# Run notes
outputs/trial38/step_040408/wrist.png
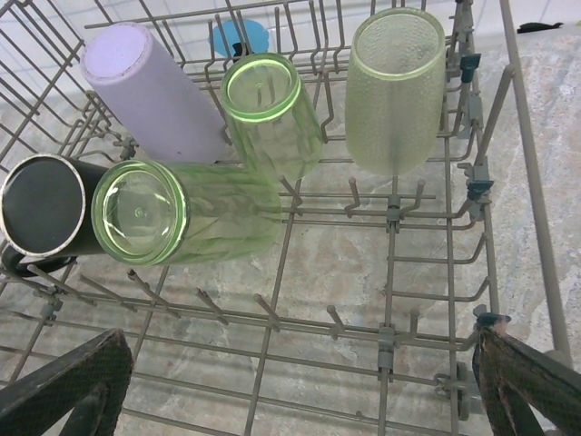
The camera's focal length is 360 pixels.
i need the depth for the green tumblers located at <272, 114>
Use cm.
26.5 cm.

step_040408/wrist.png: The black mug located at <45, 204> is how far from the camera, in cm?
26.7 cm.

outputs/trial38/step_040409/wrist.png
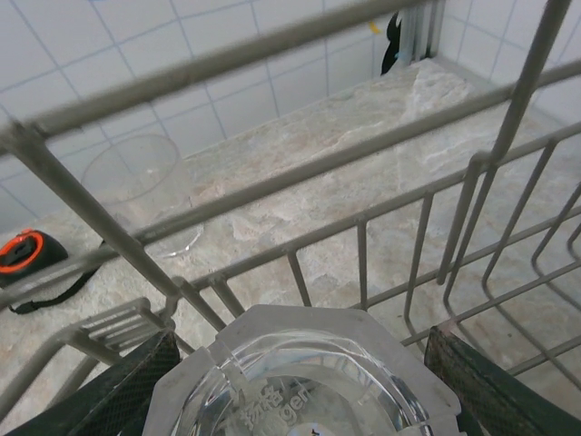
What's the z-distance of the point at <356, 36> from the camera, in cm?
48.9 cm.

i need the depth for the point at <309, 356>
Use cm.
9.4 cm.

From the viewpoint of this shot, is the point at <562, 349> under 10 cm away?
No.

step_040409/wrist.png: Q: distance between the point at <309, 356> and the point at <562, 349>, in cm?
23.5 cm.

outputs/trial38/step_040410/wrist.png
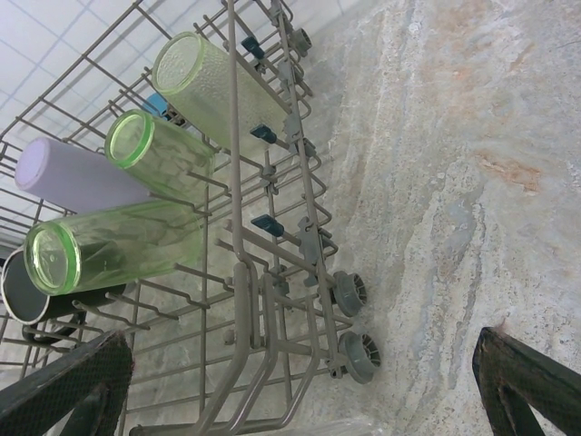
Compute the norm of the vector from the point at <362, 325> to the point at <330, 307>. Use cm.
5.1 cm.

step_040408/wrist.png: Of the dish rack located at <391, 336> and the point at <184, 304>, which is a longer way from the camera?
The point at <184, 304>.

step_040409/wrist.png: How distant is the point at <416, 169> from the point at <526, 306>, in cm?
16.2 cm.

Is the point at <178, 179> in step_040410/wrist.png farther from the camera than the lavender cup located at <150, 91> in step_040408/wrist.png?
Yes.

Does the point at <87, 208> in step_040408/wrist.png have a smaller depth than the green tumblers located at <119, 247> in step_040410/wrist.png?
Yes.

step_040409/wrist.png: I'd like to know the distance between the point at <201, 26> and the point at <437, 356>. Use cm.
42.2 cm.

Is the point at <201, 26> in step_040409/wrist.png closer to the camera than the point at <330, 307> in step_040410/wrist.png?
No.

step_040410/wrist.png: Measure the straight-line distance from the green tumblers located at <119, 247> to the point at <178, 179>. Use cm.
8.9 cm.

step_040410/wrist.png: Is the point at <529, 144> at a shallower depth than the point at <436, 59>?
Yes.

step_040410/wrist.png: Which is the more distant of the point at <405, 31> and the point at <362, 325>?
The point at <405, 31>.

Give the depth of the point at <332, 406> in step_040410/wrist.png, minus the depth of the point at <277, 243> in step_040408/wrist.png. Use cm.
-8.4 cm.

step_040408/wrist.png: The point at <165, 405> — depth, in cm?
29.4 cm.

